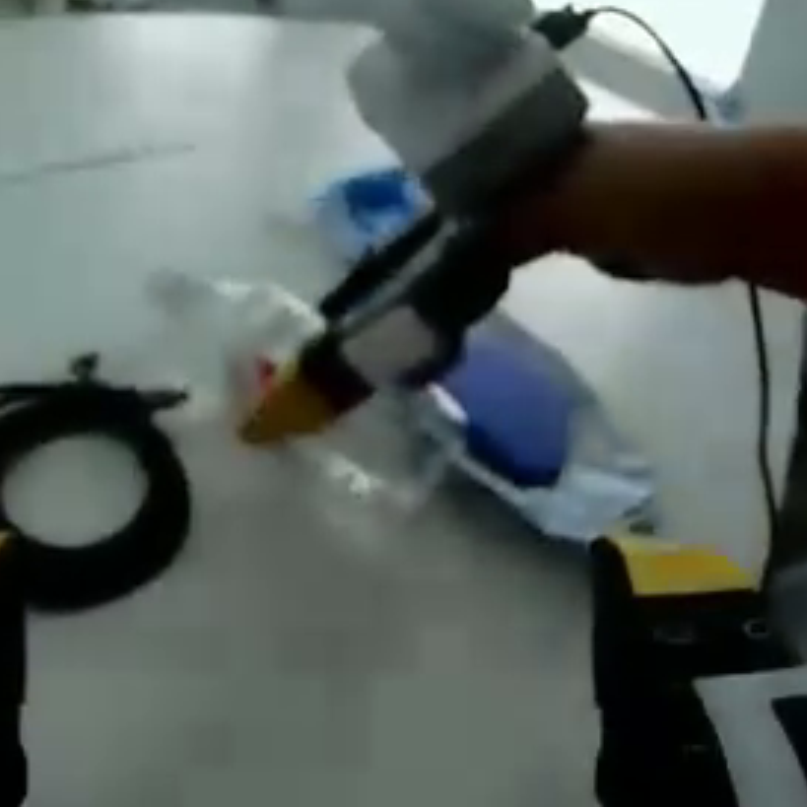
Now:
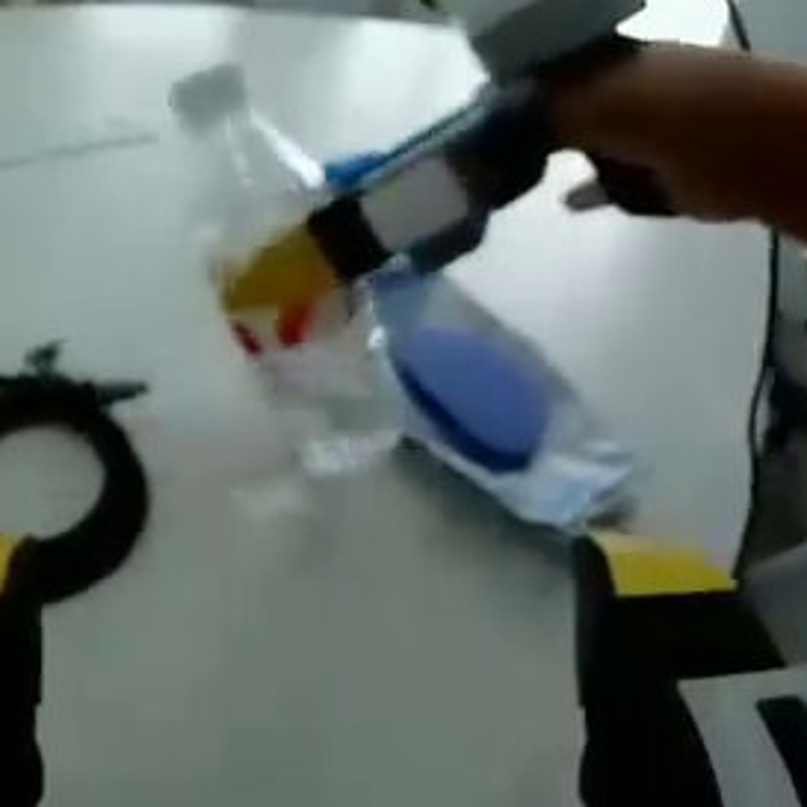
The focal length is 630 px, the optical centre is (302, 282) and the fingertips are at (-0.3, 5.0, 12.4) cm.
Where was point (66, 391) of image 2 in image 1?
[108, 399]
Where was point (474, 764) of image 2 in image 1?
[497, 766]
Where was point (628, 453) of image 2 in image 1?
[653, 469]
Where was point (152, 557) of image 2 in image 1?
[193, 561]
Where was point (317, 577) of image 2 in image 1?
[353, 585]
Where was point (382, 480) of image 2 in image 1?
[415, 492]
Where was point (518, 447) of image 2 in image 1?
[546, 464]
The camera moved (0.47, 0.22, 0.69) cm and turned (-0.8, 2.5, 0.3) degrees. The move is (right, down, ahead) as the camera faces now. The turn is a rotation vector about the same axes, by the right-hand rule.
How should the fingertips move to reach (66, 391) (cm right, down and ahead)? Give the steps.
Match in image 1: (108, 399)
Lens distortion: too large to triangulate
Depth ≈ 26.2 cm
Right of the camera ≈ -10.5 cm
Down from the camera ≈ 4.9 cm
Offset = (right, down, depth) - fingertips = (-10.5, 4.9, 26.2) - (-0.3, 5.0, 12.4) = (-10.2, -0.1, 13.8) cm
Between the fingers? no
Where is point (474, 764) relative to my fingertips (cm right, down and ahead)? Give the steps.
Match in image 1: (497, 766)
Lens distortion: too large to triangulate
Depth ≈ 16.8 cm
Right of the camera ≈ 6.1 cm
Down from the camera ≈ 17.1 cm
Offset = (right, down, depth) - fingertips = (6.1, 17.1, 16.8) - (-0.3, 5.0, 12.4) = (6.4, 12.1, 4.4) cm
Between the fingers? no
